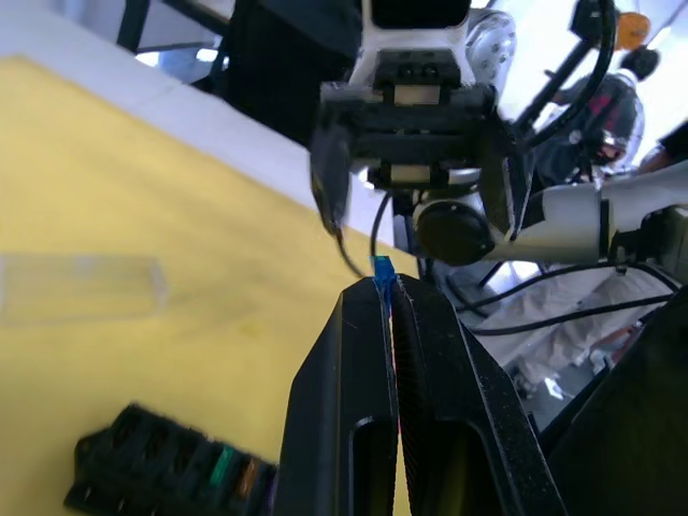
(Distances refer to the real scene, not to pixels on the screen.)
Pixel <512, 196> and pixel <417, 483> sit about 12.0 centimeters from each other.
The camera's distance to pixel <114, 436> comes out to 19.5 centimeters.
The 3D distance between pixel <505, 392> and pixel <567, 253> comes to 32.4 centimeters.
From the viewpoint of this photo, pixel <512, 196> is 15.6 centimeters away.
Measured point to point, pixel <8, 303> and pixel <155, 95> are 40.8 centimeters apart.
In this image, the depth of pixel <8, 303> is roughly 24.1 centimeters.
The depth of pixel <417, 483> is 6.4 centimeters.
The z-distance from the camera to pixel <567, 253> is 34.5 centimeters.
